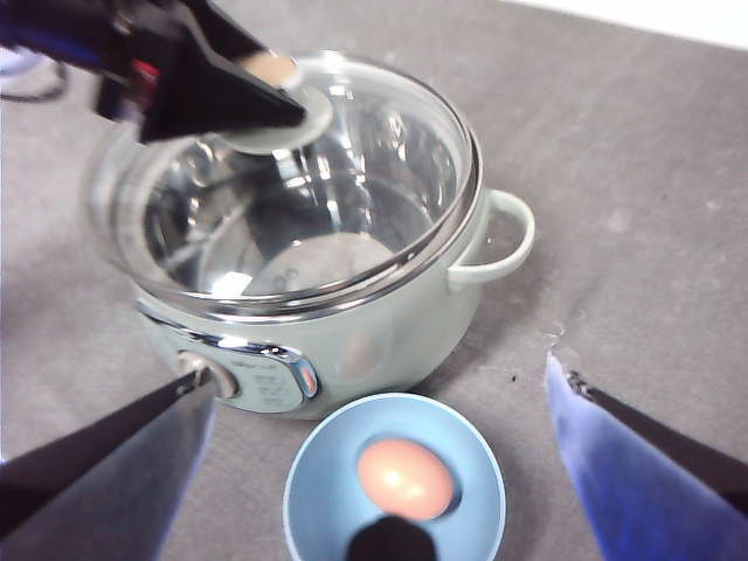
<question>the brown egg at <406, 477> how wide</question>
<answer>about 61 millimeters</answer>
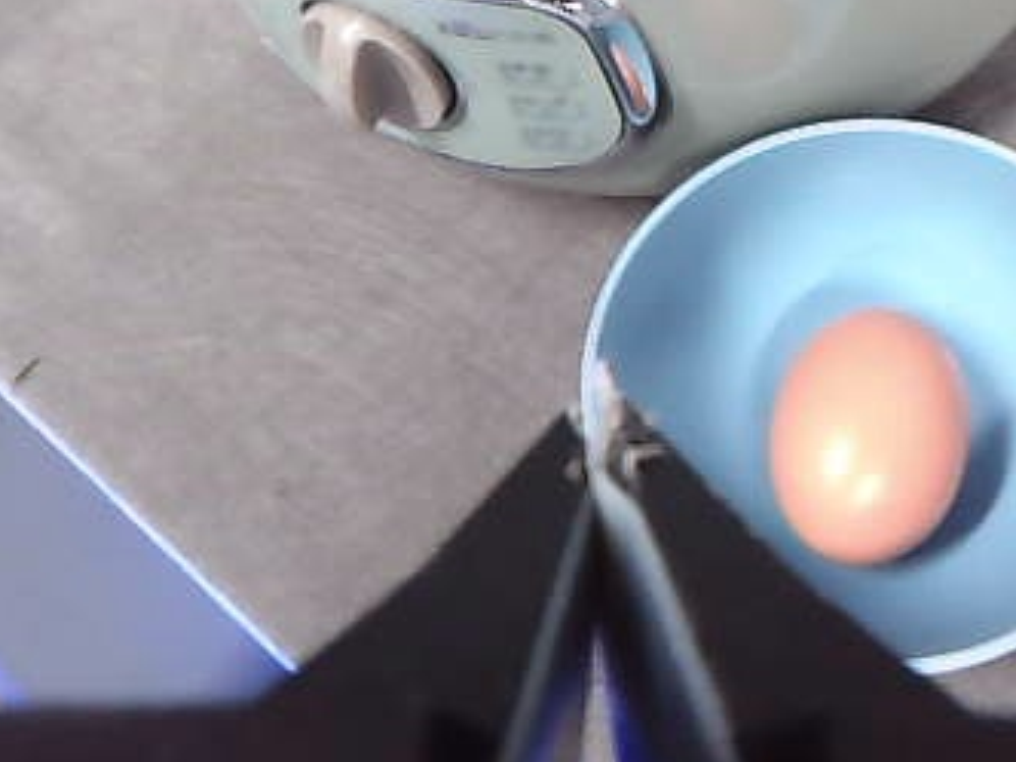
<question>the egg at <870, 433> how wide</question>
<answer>about 43 millimeters</answer>
